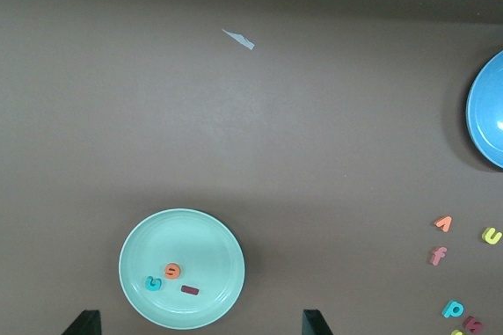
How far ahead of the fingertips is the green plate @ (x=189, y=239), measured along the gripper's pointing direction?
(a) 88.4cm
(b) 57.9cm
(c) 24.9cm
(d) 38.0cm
d
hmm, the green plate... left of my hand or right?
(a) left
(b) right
a
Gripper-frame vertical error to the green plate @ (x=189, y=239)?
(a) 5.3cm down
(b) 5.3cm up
a
